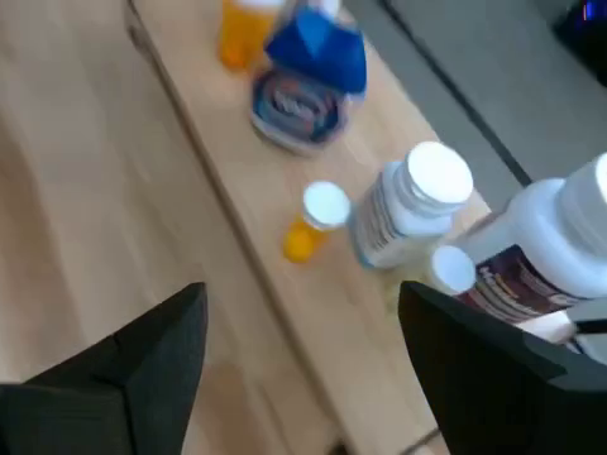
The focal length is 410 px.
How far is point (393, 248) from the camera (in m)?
0.246
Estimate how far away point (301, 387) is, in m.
0.274
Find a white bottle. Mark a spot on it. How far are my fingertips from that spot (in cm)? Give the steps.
Where the fingertips would meet: pixel (311, 298), depth ≈ 10.9 cm
White bottle: pixel (559, 250), depth ≈ 19.1 cm
Forward = object depth − fingertip depth = 19.1 − 10.9 = 8.2 cm
Right of the fingertips ≈ 12.5 cm
Down from the fingertips ≈ -0.8 cm
Total distance = √(forward² + right² + down²) = √(8.2² + 12.5² + (-0.8)²) = 15.0 cm
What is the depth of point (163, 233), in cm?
29.9
